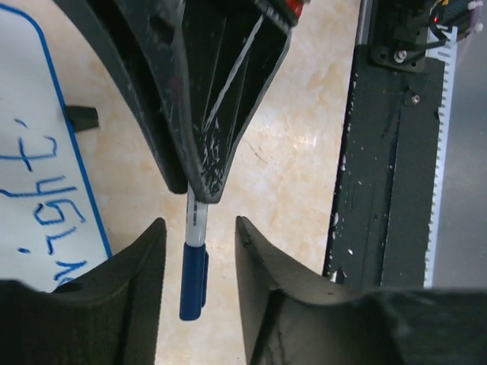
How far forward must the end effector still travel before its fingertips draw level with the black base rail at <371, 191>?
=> 15.3 cm
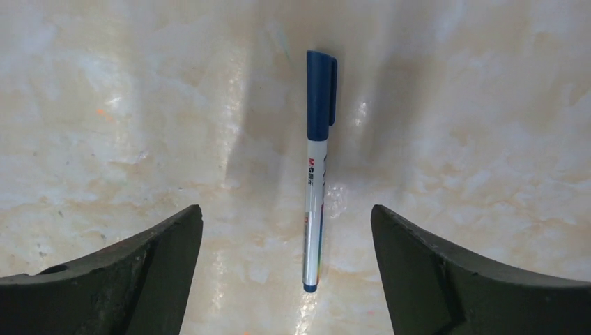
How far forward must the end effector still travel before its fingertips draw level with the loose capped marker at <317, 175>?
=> 2.0 cm
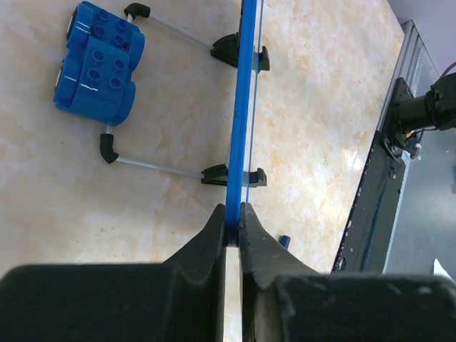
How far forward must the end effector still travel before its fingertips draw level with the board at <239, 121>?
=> 1.3 cm
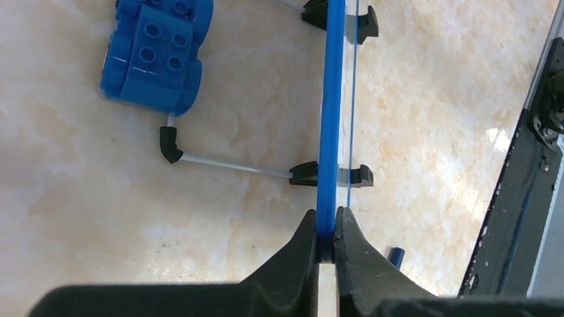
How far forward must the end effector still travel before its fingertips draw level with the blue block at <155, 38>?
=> 13.1 cm
